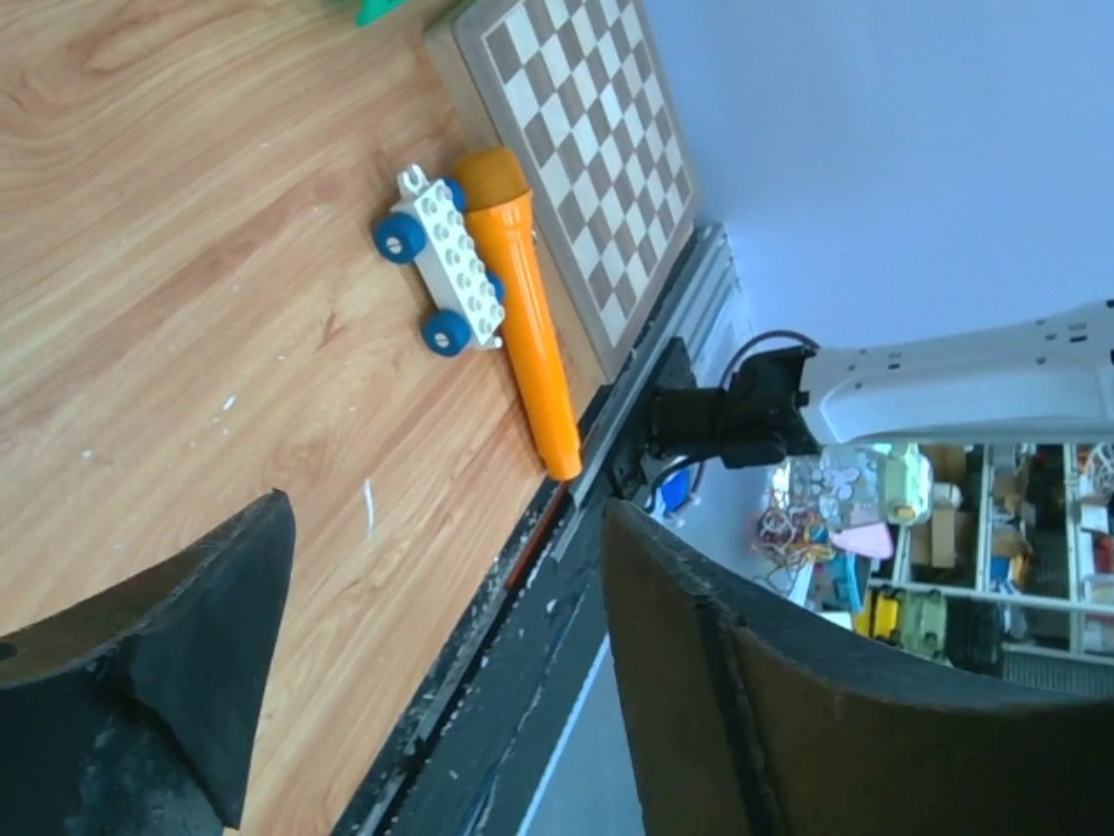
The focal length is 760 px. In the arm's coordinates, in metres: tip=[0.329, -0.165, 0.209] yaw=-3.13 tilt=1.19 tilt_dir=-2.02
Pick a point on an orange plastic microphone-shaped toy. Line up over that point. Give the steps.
Orange plastic microphone-shaped toy: at (489, 175)
Spot straight below the gripper: (41, 500)
Offset right in the picture ≈ 0.229 m
Offset up in the picture ≈ 0.195 m
Picture right, in the arm's axes = (cos(yaw), sin(yaw)) = (cos(-3.13), sin(-3.13)) = (-1.000, -0.012)
Picture up, in the arm's axes = (-sin(yaw), cos(yaw)) = (0.012, -1.000)
Move = offset right * picture right + offset up * picture up = 0.229 * (-1.000, -0.012) + 0.195 * (0.012, -1.000) = (-0.227, -0.198) m
Goal = tip + move = (0.329, -0.165) + (-0.227, -0.198) = (0.102, -0.363) m
Length of the move = sqrt((-0.227)^2 + (-0.198)^2) = 0.301 m
Lined up before moving (within 0.02 m)? 0.301 >= 0.02, so no
